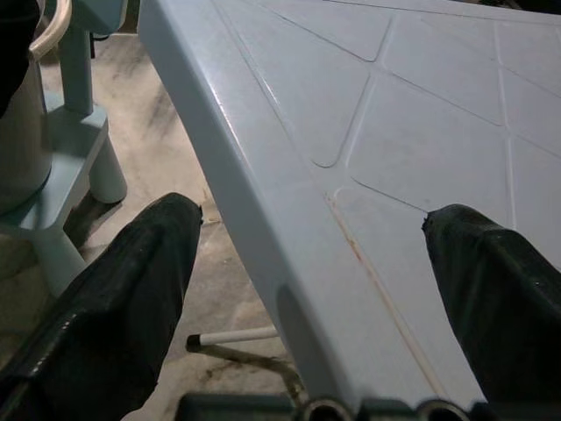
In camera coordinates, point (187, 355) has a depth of 78.3 centimeters.
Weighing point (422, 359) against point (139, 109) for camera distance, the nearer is point (422, 359).
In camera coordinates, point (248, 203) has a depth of 15.9 centimeters.
